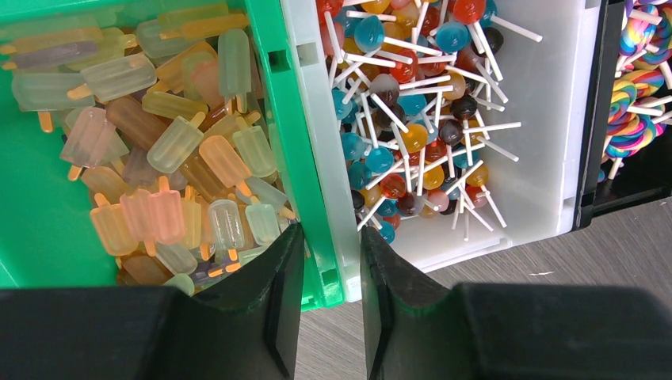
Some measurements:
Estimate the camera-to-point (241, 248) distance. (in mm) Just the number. 191
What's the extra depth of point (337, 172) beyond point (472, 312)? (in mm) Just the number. 96
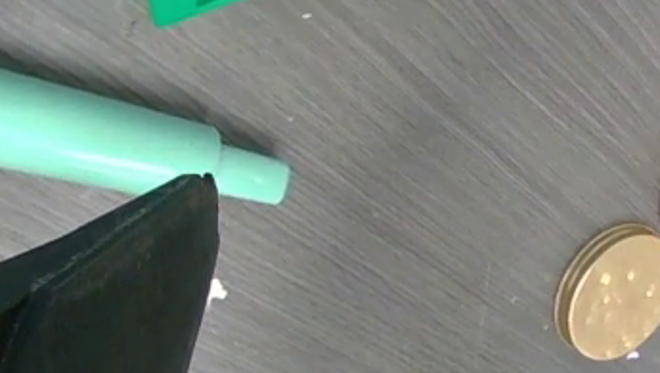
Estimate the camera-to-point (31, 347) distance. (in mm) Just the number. 95
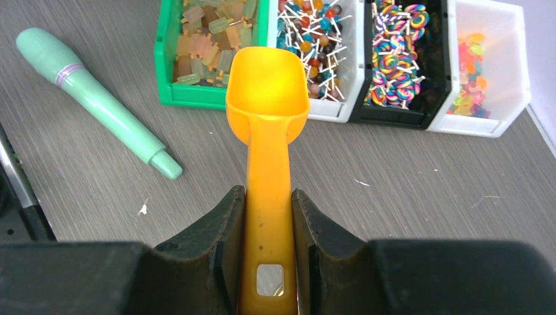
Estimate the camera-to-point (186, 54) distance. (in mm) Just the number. 359
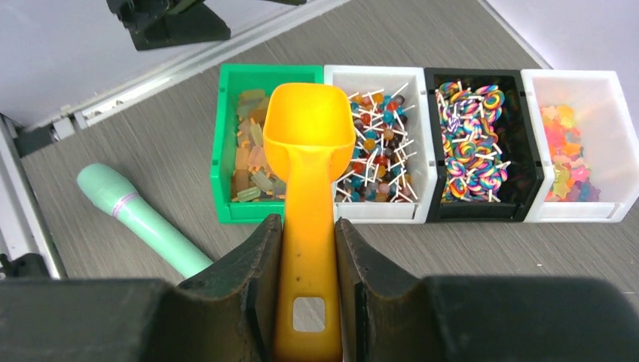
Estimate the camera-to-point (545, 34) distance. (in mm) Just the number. 494
